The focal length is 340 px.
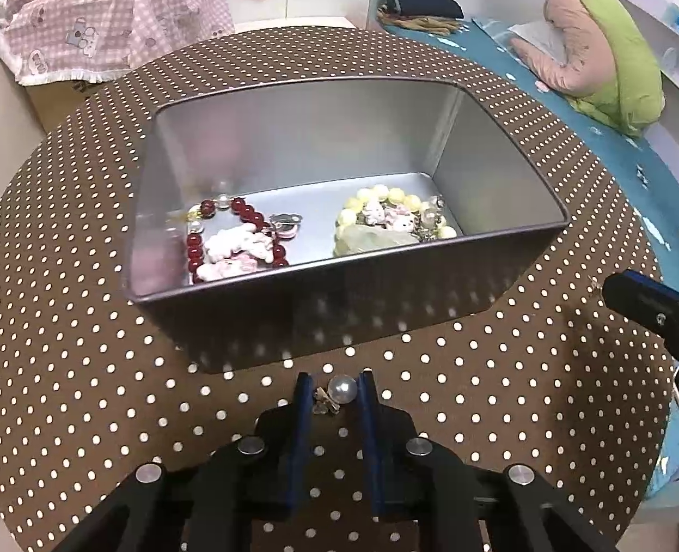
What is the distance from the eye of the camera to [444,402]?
0.13m

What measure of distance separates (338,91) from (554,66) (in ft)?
4.67

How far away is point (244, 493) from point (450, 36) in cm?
159.6

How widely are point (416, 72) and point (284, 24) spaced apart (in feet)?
4.17

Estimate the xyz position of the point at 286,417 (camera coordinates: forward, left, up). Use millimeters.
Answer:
(92, 16, -41)

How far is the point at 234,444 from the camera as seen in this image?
7.6 centimetres

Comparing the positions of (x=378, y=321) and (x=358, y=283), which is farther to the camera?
(x=378, y=321)

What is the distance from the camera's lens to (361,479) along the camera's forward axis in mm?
113

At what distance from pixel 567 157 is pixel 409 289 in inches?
10.22

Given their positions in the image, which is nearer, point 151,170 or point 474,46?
point 151,170

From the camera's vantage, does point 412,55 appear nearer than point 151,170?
No

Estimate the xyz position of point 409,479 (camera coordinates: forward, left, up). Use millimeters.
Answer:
(68, -17, -48)

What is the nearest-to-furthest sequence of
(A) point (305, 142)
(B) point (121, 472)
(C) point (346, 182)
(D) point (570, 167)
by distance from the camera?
(B) point (121, 472), (A) point (305, 142), (C) point (346, 182), (D) point (570, 167)

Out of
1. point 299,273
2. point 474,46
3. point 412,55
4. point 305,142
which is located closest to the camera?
point 299,273

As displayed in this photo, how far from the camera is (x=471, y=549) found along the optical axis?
0.139 ft

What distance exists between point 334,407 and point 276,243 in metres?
0.08

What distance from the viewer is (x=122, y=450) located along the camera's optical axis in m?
0.11

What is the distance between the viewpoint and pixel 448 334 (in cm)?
14.8

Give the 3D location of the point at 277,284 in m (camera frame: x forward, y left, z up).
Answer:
(0.081, 0.015, -0.002)

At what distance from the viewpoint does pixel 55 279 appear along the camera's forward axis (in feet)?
0.47

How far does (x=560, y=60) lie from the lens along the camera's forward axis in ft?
3.07

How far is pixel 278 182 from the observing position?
0.17 m

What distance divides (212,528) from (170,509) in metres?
0.02
